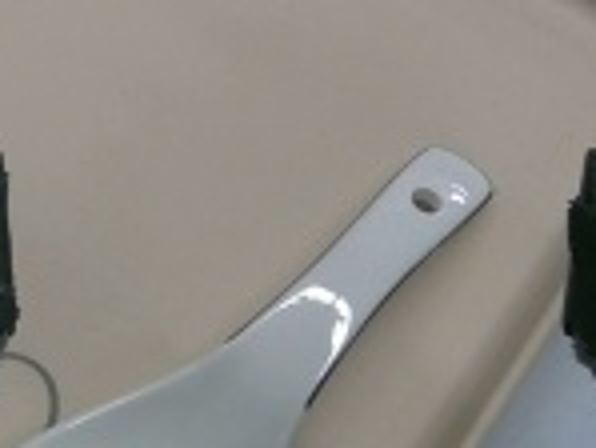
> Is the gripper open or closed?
Open, with nothing held
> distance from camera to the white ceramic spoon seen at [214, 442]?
~15.6cm.
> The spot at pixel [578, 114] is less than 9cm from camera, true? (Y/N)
N.
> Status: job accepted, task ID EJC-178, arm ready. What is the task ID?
The task ID is EJC-178.
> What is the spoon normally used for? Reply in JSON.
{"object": "spoon", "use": "scooping and eating food such as soup"}
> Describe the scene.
A glossy white spoon with a hole near the end of its handle lies on a plain beige surface. Dark gripper fingers show at the left and right edges, and a thin dark curved line is at the lower left. A pale bluish-grey area with a beige edge is in the lower right corner.
